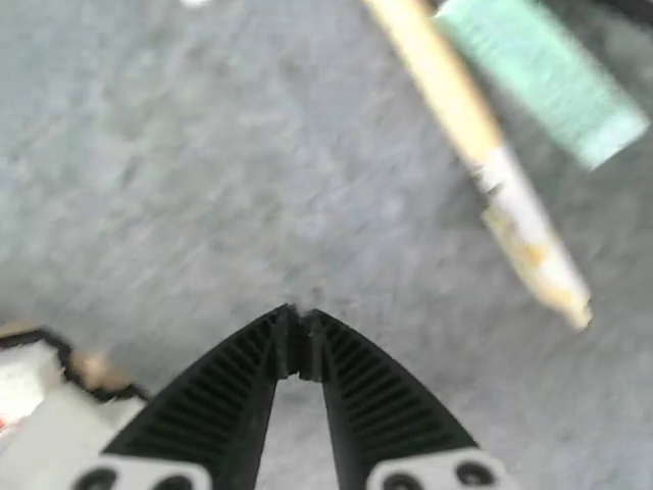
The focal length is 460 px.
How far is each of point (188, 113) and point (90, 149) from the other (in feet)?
0.142

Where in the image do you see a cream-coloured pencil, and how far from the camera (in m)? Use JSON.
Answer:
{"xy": [464, 138], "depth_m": 0.136}

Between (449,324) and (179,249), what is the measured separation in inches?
4.50

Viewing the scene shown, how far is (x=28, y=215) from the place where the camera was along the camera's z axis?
191mm

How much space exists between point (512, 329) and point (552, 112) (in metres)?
0.091

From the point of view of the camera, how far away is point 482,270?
0.171 m

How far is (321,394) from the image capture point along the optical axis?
22.1 centimetres

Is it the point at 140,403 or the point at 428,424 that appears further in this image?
the point at 140,403

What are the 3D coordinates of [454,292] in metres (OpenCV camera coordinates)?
(0.046, 0.018, 0.178)

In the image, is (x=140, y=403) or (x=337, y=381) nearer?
(x=337, y=381)

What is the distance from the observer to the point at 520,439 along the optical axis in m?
0.216

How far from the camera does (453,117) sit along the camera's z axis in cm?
13.4

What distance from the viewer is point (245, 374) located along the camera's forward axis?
0.103 meters

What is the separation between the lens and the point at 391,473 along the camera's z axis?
0.245 ft

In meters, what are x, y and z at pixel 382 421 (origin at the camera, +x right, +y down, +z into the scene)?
(0.009, 0.034, 0.090)

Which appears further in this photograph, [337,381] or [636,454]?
[636,454]

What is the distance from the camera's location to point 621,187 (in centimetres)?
14.7

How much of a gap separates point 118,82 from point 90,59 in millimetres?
11
